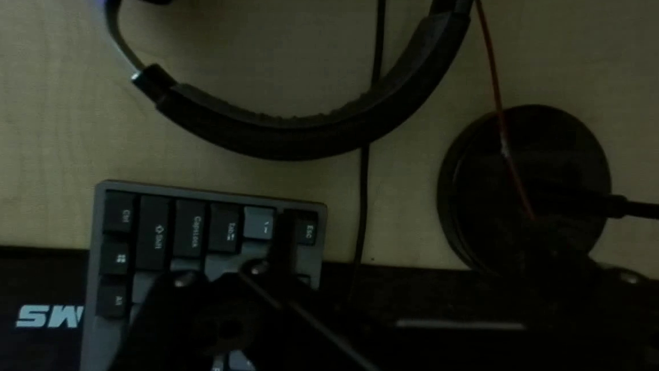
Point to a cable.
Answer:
(363, 193)

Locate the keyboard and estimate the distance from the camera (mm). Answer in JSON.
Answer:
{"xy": [192, 230], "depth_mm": 234}

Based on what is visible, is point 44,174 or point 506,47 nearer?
point 44,174

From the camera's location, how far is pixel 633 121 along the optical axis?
0.306m

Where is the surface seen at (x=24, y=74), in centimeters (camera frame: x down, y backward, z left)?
(-6.3, -24.1, 17.2)

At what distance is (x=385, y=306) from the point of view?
0.951 feet

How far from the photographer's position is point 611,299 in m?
0.099

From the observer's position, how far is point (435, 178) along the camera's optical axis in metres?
0.287

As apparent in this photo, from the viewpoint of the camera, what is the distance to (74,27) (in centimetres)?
24.2

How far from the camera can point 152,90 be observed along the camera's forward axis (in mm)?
205

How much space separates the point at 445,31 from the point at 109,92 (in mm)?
191

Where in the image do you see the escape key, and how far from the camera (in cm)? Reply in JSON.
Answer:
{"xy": [309, 227], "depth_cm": 24.5}

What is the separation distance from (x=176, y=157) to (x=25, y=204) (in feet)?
0.290

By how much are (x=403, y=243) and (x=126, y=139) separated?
7.39 inches

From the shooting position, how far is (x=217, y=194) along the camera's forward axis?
0.247 m

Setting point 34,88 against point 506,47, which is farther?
point 506,47

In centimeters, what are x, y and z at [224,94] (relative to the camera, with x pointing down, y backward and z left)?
(-5.6, -25.7, 6.4)

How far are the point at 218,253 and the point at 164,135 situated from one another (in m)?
0.080

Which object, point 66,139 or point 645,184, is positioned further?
point 645,184

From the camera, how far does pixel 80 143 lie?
24.9 cm
